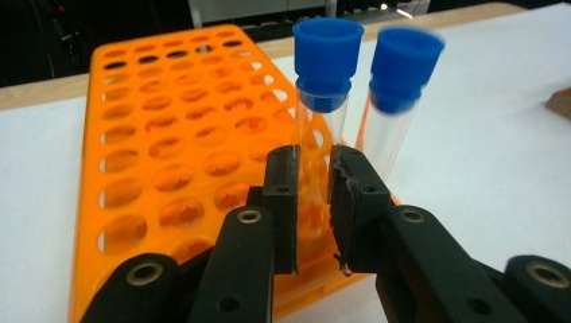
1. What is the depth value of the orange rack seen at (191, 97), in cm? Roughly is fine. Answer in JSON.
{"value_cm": 19}
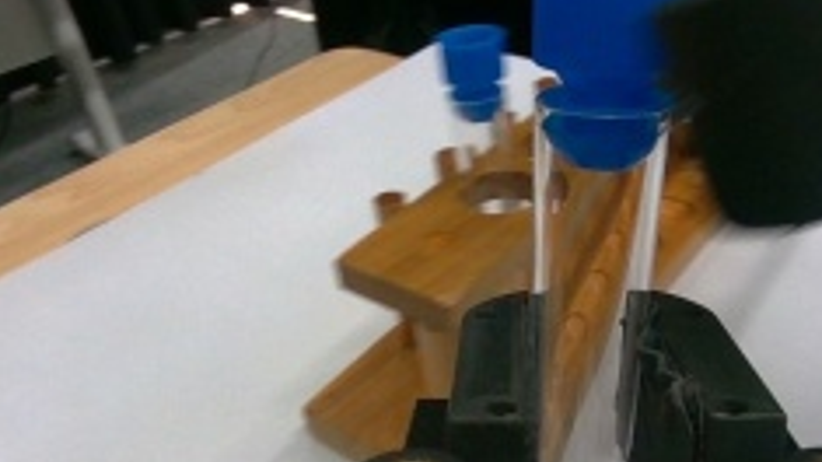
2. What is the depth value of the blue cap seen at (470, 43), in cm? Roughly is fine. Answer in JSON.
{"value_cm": 18}
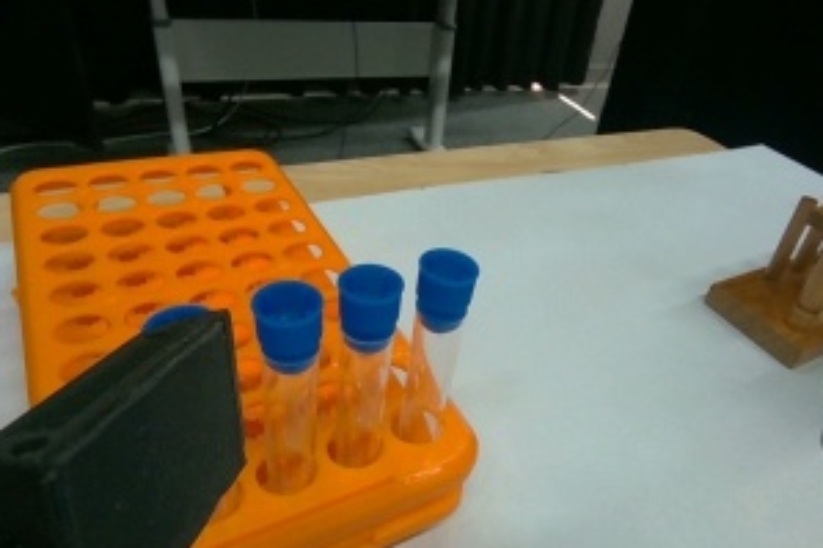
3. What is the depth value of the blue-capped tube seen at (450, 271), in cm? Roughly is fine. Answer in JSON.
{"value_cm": 16}
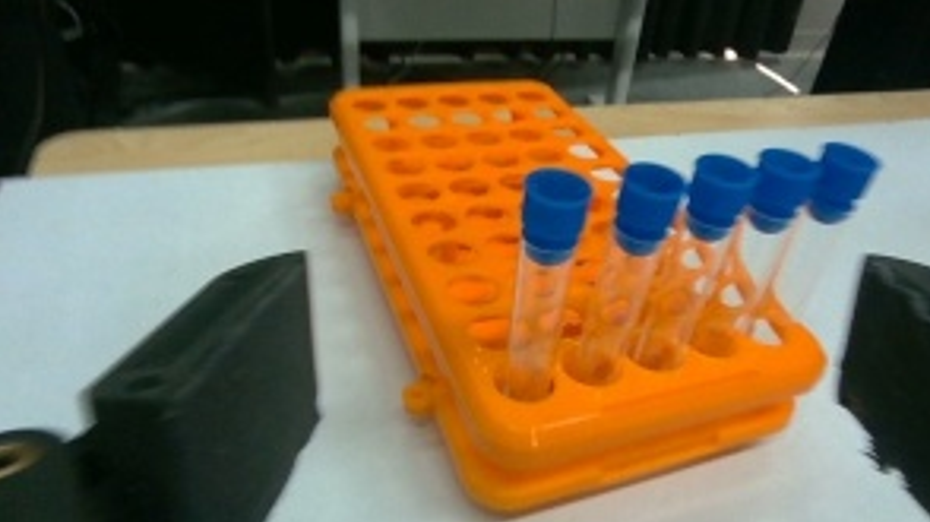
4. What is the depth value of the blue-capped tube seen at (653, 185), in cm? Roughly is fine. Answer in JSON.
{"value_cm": 17}
